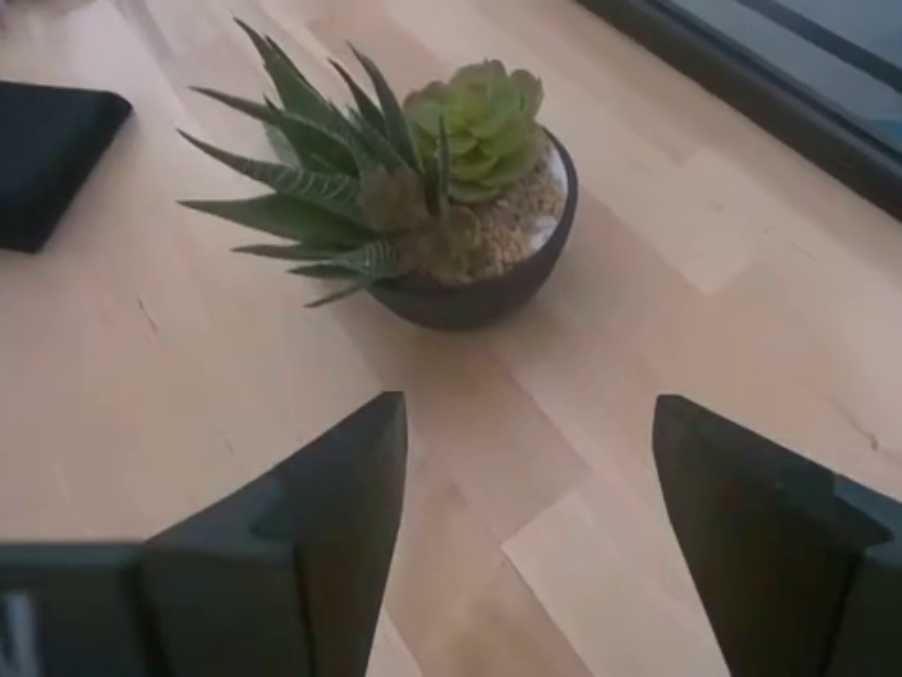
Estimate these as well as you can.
**Question:** Am I supposed to move up or down in my camera frame to point at the plant @ (435,179)?
**Answer:** up

**Question:** What distance is the plant @ (435,179) from the camera at?
**Answer:** 19.7 centimeters

**Question:** How far left/right must the TCP travel to sit in line with the plant @ (435,179)?
**Answer:** left by 2.3 centimeters

